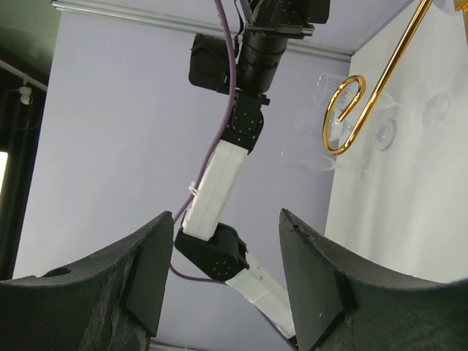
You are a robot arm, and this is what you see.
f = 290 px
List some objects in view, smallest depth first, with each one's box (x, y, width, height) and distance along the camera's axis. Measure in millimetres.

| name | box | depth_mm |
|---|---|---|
| clear wine glass | [295, 106, 102, 45] | 610 |
| clear wine glass | [282, 146, 93, 37] | 677 |

